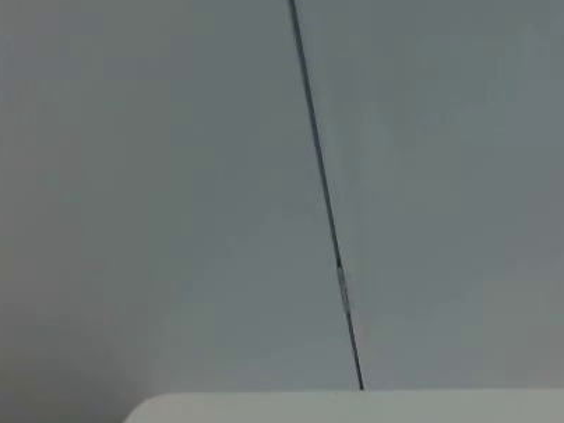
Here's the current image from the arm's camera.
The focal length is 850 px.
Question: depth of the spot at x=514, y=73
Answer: 526 mm

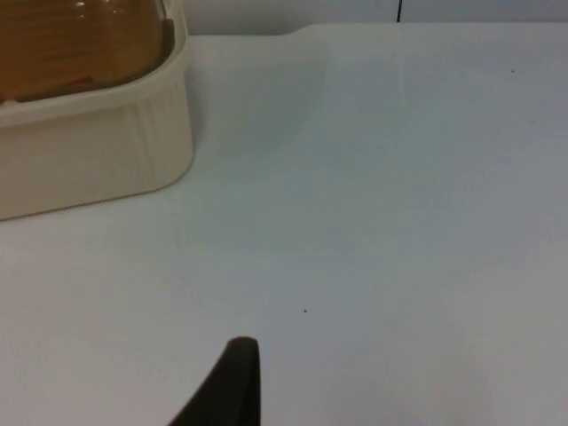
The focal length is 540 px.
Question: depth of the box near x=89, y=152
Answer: 471 mm

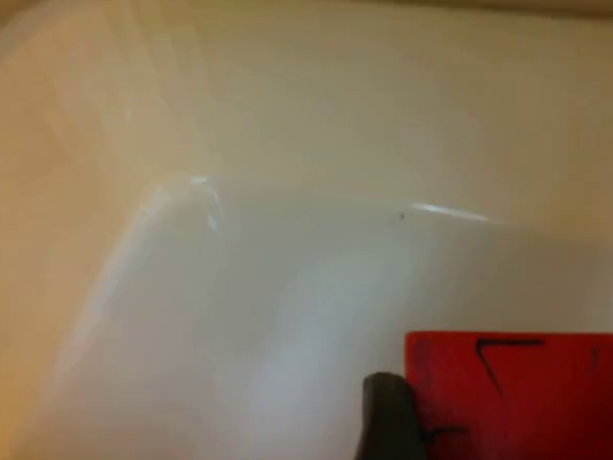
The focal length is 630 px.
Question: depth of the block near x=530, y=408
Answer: 107 mm

